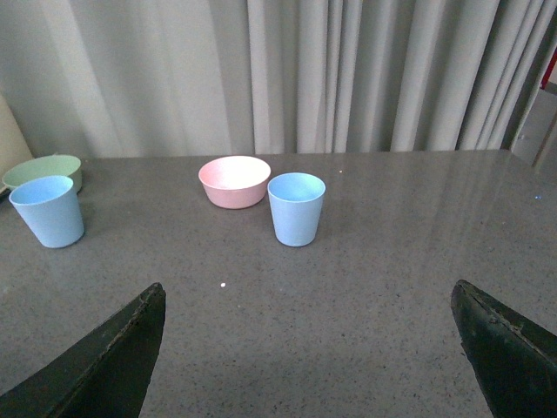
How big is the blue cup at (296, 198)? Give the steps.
Real size ≈ 10.3 cm
Endpoints: (296, 172), (296, 246)
Size in the image = 246 − 172 = 74 px
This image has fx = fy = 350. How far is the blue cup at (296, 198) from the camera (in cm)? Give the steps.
Depth = focal length × real size / size in the image = 350 × 10.3 / 74 = 48.7 cm
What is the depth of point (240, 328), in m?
0.369
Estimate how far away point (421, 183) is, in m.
0.636
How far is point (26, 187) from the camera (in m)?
0.478
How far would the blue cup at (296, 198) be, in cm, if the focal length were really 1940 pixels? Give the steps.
Depth = focal length × real size / size in the image = 1940 × 10.3 / 74 = 270.0 cm
